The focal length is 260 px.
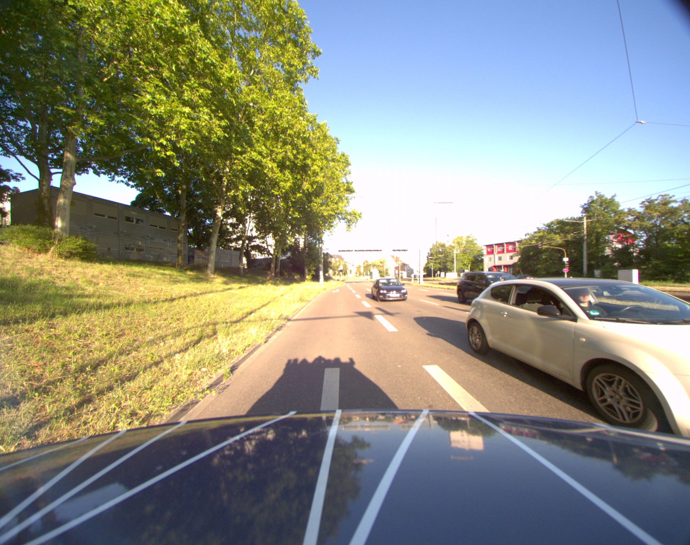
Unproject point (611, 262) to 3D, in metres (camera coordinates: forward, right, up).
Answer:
(40.52, 40.70, 1.40)

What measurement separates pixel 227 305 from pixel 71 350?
7.10 metres

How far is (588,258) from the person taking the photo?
45.9 metres

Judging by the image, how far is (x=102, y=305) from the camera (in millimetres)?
7284

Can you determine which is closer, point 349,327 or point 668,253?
point 349,327

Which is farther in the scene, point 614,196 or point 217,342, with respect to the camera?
point 614,196

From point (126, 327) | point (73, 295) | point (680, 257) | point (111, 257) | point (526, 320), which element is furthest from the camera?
point (680, 257)

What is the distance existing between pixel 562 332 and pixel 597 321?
1.57 m

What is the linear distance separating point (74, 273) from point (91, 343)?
688 cm

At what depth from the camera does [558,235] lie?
1915 inches

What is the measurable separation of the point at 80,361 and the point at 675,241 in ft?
210

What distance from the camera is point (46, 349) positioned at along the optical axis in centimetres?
434

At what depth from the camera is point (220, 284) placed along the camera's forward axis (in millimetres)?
17859

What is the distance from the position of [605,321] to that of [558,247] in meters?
60.9

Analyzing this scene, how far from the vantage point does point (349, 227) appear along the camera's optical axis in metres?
41.2

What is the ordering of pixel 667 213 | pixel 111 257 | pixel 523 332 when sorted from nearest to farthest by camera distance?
pixel 523 332
pixel 111 257
pixel 667 213

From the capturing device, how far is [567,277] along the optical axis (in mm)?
46696

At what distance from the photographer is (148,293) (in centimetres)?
1020

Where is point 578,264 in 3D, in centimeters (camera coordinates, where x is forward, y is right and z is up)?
(4839, 4279, 146)

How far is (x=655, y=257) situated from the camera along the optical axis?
1457 inches

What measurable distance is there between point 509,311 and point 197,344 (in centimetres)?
652

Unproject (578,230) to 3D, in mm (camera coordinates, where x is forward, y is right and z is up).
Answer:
(49103, 43208, 7727)

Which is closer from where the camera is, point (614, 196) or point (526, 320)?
point (526, 320)
